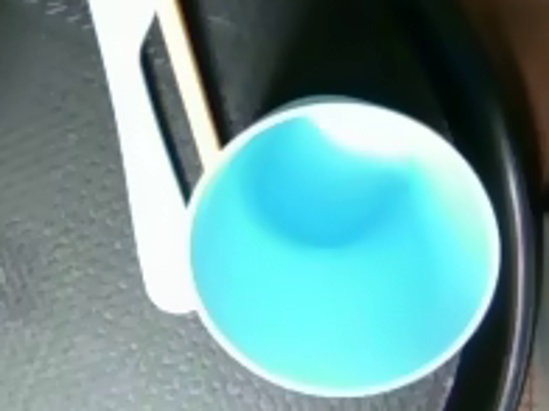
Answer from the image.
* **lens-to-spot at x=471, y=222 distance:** 24.0 centimetres
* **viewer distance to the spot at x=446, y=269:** 25.6 centimetres
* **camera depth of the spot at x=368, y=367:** 25.0 centimetres
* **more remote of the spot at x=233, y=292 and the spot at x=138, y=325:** The spot at x=138, y=325
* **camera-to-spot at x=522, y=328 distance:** 31.3 centimetres
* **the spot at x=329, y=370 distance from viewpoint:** 25.1 centimetres
